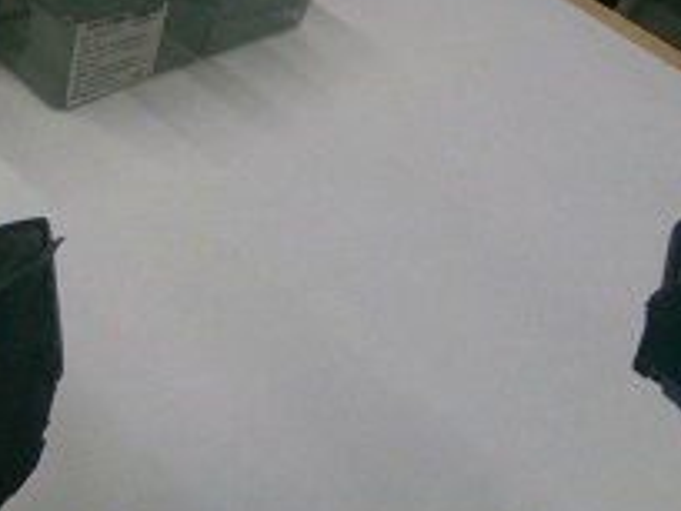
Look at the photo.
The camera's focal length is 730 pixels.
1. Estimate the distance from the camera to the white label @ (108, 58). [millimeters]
207 mm
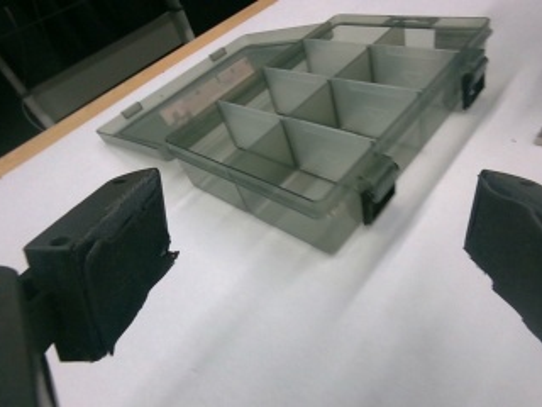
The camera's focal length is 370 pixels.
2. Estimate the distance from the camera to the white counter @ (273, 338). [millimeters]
169 mm
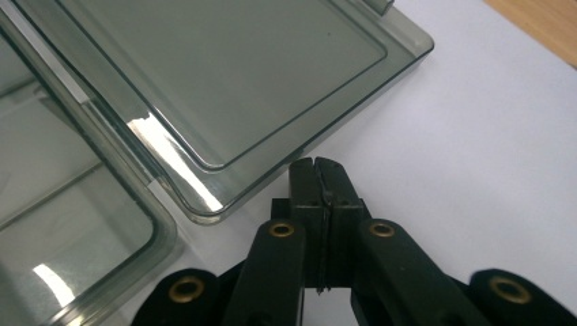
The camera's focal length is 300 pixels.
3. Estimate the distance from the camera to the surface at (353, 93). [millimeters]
138 mm
